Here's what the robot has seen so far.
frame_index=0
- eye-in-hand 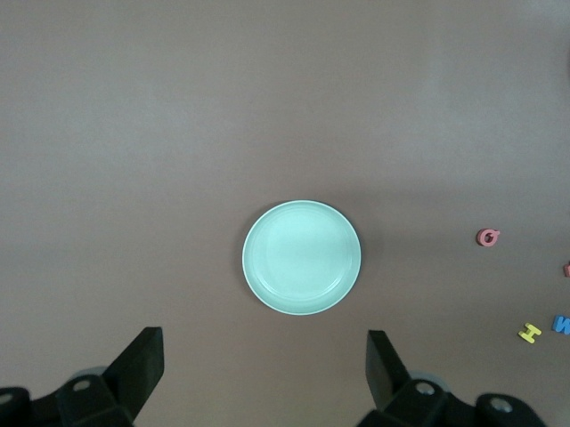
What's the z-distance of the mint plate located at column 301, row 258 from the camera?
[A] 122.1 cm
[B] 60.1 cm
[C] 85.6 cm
B
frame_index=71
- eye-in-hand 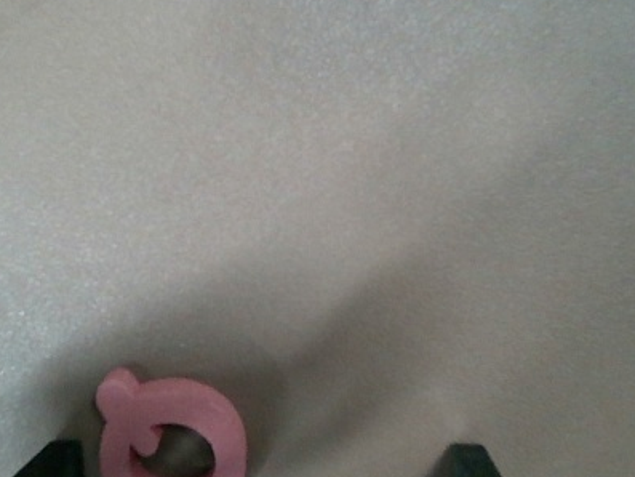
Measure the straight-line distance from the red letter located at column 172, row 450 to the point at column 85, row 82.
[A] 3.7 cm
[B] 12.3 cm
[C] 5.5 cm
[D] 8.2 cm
D
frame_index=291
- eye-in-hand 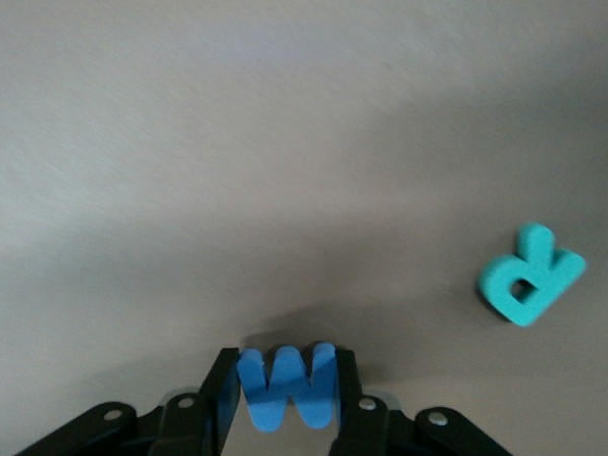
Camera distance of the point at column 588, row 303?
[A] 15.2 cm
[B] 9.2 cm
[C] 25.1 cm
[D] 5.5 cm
A
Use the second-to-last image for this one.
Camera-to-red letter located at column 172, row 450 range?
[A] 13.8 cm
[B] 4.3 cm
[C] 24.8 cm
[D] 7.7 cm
A
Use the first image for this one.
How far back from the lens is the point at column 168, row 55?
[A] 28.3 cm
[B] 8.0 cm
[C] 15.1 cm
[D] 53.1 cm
D
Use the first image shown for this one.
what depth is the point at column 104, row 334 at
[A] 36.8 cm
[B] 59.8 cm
B
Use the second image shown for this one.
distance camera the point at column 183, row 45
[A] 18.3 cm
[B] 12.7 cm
B
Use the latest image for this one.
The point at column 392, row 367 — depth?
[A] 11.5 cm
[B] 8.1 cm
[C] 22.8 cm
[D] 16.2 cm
D
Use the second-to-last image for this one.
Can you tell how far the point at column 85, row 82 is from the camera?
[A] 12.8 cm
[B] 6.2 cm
A
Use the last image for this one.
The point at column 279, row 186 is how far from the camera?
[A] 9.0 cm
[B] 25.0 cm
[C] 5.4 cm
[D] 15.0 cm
D
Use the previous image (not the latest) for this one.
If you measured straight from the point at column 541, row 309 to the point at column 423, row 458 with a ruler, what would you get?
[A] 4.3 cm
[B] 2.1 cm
A
